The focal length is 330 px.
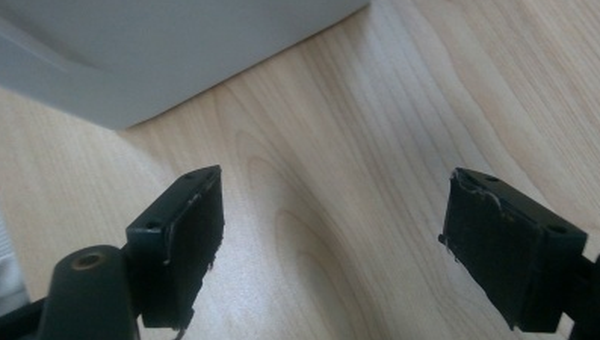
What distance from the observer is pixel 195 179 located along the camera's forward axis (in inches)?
3.59

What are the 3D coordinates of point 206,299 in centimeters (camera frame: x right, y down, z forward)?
(-4.4, 6.1, 15.4)

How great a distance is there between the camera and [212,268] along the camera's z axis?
156mm

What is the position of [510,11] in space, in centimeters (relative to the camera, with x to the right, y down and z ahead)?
(10.9, -8.3, 16.9)

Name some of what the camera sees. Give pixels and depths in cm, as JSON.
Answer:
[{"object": "box wall", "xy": [156, 44], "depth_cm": 11.7}]

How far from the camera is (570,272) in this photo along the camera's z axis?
0.066m

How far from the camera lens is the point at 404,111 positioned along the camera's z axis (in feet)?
0.538

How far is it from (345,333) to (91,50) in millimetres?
149

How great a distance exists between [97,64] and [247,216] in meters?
0.087

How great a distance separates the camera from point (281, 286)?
0.504 ft

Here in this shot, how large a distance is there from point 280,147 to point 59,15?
0.322 feet

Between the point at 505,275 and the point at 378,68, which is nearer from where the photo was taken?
the point at 505,275

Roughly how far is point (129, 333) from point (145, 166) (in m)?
0.131

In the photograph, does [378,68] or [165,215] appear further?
[378,68]

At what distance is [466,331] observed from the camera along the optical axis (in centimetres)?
14.7

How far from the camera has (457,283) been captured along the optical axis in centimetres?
15.0

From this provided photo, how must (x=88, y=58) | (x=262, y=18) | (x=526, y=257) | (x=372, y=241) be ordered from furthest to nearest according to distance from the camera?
1. (x=372, y=241)
2. (x=262, y=18)
3. (x=88, y=58)
4. (x=526, y=257)

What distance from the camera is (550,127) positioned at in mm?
159
